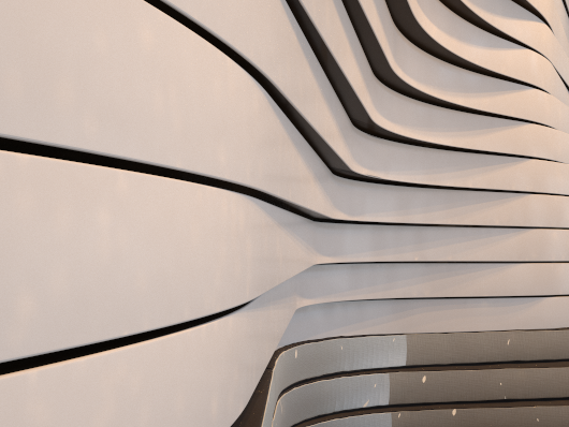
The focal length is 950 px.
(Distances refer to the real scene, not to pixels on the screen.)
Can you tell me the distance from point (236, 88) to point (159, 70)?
31cm

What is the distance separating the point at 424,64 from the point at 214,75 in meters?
2.84

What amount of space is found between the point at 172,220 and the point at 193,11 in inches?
10.0

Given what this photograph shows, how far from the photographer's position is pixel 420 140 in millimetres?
4144

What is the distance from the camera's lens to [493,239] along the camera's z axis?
15.6 feet

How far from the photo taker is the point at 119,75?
0.95 metres

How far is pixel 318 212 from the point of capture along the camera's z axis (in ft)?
9.39

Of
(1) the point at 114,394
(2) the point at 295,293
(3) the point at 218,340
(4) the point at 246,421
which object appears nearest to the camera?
(1) the point at 114,394

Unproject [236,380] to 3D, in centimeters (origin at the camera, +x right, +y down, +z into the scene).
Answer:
(-7, 26, 145)

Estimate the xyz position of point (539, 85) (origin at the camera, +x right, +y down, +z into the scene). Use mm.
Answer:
(1317, -661, 4868)

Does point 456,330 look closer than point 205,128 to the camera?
No

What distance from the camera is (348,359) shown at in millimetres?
4402

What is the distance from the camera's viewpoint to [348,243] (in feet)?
13.6

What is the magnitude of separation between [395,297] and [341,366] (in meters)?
0.44

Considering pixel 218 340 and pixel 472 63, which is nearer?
pixel 218 340

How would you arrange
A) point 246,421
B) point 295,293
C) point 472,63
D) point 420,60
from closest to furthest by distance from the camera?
1. point 246,421
2. point 295,293
3. point 420,60
4. point 472,63

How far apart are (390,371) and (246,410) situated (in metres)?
2.15

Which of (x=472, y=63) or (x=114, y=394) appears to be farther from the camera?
(x=472, y=63)

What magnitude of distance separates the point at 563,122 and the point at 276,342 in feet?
11.3

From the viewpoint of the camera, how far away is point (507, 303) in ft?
15.8

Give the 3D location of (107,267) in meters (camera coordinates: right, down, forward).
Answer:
(-0.17, 0.05, 0.93)

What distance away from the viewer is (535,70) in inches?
189

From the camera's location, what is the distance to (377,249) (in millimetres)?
4339
